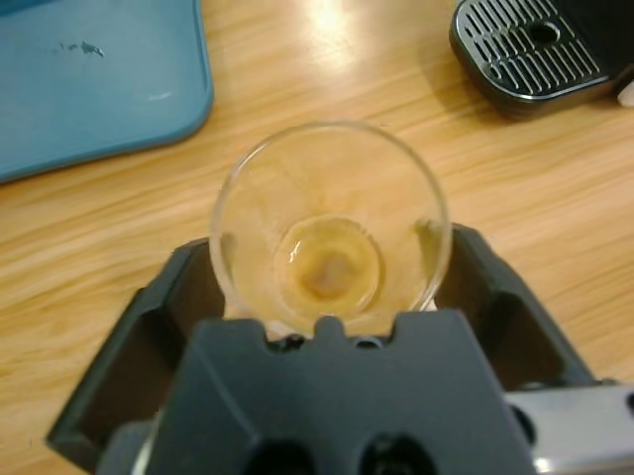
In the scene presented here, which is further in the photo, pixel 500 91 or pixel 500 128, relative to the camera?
pixel 500 128

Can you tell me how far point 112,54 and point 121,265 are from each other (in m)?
0.150

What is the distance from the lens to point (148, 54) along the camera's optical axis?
198 millimetres

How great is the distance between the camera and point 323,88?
0.195 m

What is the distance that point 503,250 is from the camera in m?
0.170

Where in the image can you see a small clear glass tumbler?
[330, 230]

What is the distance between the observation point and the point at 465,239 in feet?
0.319

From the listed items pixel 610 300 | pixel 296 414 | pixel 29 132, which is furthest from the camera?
pixel 29 132

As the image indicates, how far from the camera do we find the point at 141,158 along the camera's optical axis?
18.4 centimetres

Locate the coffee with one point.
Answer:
(328, 270)

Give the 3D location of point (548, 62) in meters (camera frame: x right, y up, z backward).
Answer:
(0.131, 0.113, -0.167)

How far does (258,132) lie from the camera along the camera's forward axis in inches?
7.40

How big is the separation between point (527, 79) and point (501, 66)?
0.053 feet

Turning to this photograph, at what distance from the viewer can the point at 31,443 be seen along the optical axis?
0.486 feet

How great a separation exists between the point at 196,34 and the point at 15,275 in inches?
7.52

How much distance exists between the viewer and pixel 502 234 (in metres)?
0.172

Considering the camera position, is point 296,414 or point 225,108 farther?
point 225,108

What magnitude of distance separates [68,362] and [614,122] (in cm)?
36.4

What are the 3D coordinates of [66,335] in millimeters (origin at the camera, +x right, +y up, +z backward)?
(-142, -44, -160)
